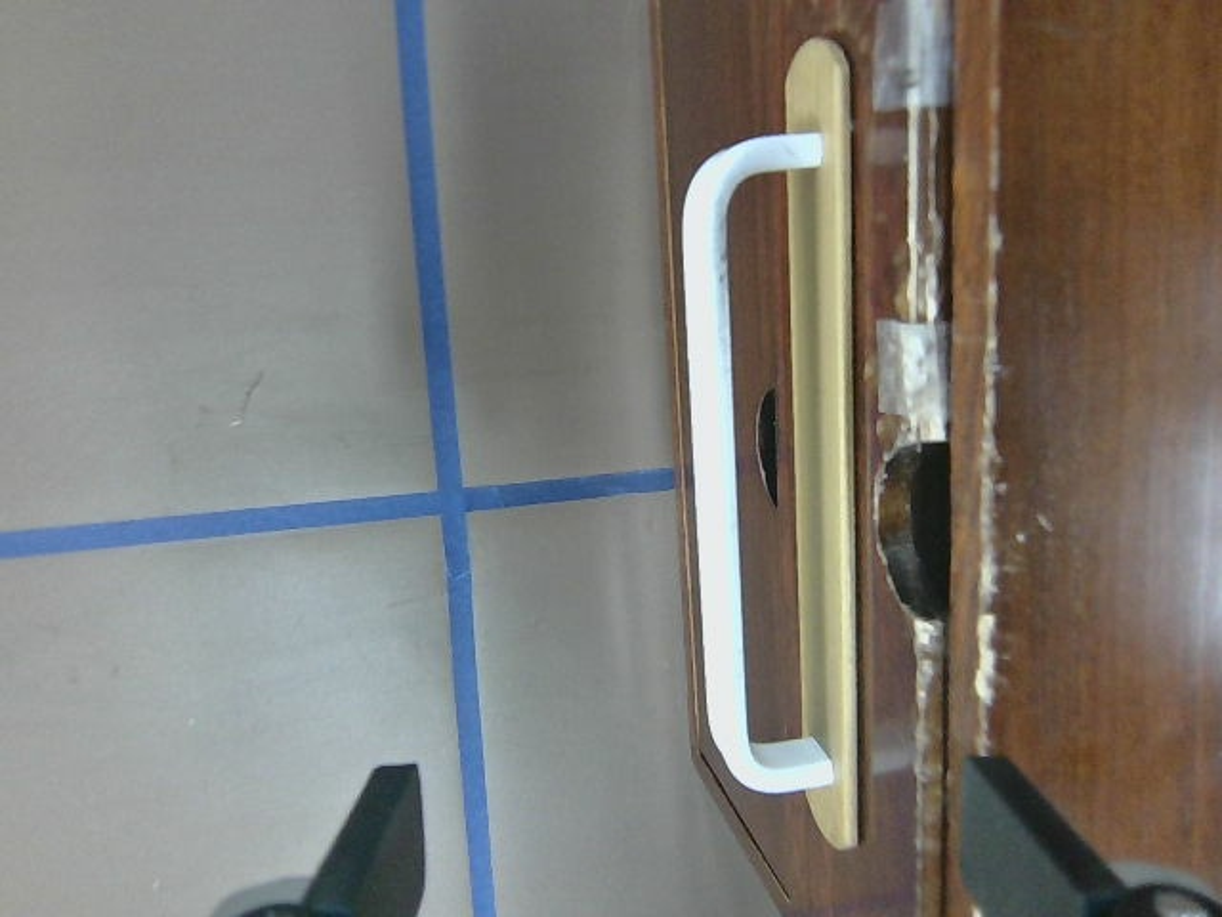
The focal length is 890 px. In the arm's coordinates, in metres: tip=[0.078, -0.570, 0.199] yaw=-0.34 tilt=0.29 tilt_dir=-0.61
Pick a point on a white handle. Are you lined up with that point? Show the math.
White handle: pixel (791, 765)
Spot straight below the gripper: (503, 506)
Gap right in the image: about 0.052 m
Gap up in the image: about -0.039 m
Image right, in the arm's axes = (cos(yaw), sin(yaw)) = (cos(-0.34), sin(-0.34)) = (0.943, -0.333)
Image up, in the arm's axes = (-sin(yaw), cos(yaw)) = (0.333, 0.943)
Move = gap right * image right + gap up * image up = 0.052 * (0.943, -0.333) + (-0.039) * (0.333, 0.943) = (0.036, -0.054) m
Goal = tip + move = (0.078, -0.570) + (0.036, -0.054) = (0.114, -0.624) m
Length of the move = sqrt(0.036^2 + (-0.054)^2) = 0.065 m
Lined up (within 0.02 m)? 0.065 >= 0.02, so no
